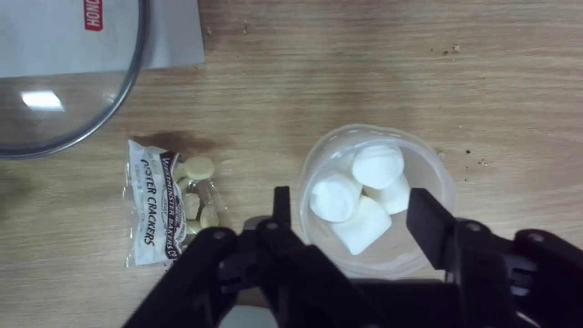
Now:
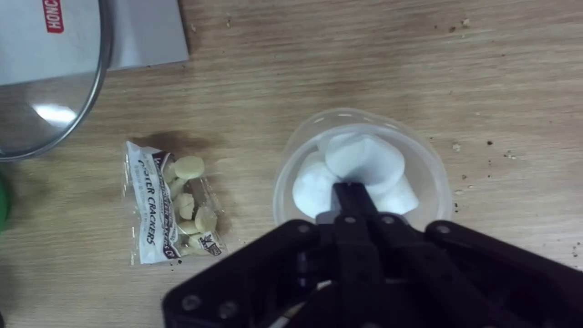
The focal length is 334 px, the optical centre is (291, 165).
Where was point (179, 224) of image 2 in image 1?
[188, 224]
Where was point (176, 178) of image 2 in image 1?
[183, 179]
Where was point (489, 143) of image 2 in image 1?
[467, 152]
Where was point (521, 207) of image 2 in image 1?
[489, 207]
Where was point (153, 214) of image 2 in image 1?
[152, 214]
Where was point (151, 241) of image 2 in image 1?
[150, 242]
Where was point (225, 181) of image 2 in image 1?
[228, 182]
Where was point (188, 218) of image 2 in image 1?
[193, 218]
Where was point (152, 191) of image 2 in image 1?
[153, 191]
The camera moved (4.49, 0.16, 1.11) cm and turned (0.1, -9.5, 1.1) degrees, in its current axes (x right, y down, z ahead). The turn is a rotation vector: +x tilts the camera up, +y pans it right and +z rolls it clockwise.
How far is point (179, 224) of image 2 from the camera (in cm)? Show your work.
In image 1: (188, 224)
Lens distortion: small
With the camera's turn undone = (188, 224) rotated by (-0.1, 9.5, -1.1) degrees = (247, 224)
Parallax in x = 247 − 179 = 68 px
Pixels from centre = 247 − 291 = -44 px
Depth = (focal length × move right − pixels from centre × move ahead) / parallax = (334 × 4.49 − (-44) × 1.11) / 68 = (1499.66 − (-48.84)) / 68 = 1548.5 / 68 = 22.8 cm
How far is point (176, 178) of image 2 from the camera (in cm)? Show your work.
In image 1: (183, 179)
Lens distortion: small
With the camera's turn undone = (183, 179) rotated by (-0.1, 9.5, -1.1) degrees = (242, 181)
Parallax in x = 242 − 176 = 66 px
Pixels from centre = 242 − 291 = -49 px
Depth = (focal length × move right − pixels from centre × move ahead) / parallax = (334 × 4.49 − (-49) × 1.11) / 66 = (1499.66 − (-54.39)) / 66 = 1554.05 / 66 = 23.5 cm
